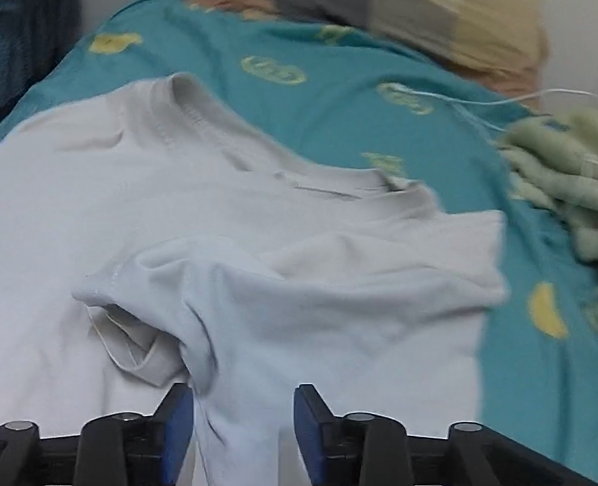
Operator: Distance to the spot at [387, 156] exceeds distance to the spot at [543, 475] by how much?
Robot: 39 cm
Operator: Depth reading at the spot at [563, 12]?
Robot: 100 cm
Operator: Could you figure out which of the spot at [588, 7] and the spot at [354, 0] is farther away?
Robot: the spot at [588, 7]
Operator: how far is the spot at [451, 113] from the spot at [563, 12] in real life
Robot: 70 cm
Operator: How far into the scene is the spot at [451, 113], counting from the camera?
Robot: 65 cm
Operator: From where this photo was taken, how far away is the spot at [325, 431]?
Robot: 11 cm
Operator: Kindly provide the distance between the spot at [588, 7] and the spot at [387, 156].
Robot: 99 cm
